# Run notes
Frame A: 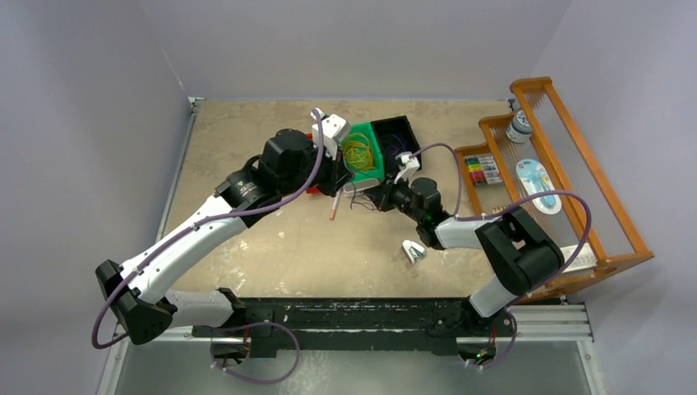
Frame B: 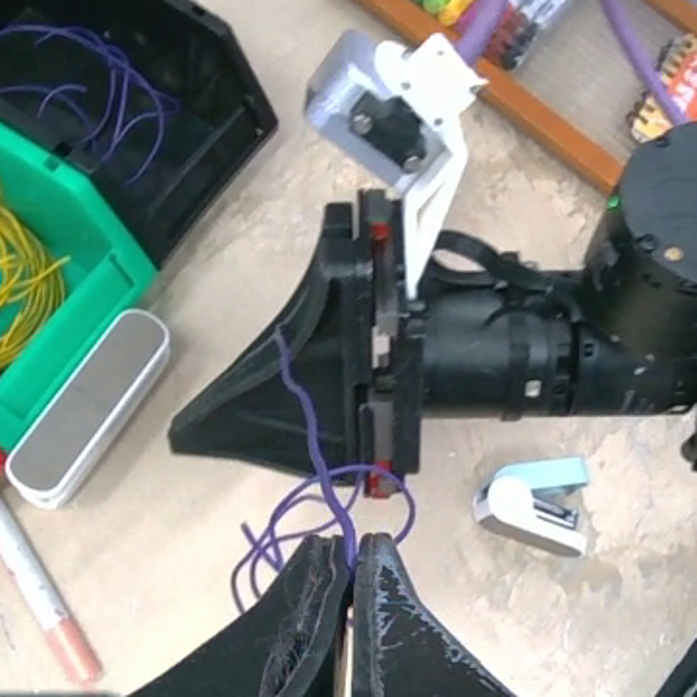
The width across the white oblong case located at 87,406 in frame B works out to 35 millimeters.
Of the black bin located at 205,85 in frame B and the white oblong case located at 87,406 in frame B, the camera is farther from the black bin.
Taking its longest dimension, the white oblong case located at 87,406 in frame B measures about 108 millimeters.
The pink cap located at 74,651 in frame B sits 394 millimeters from the camera.
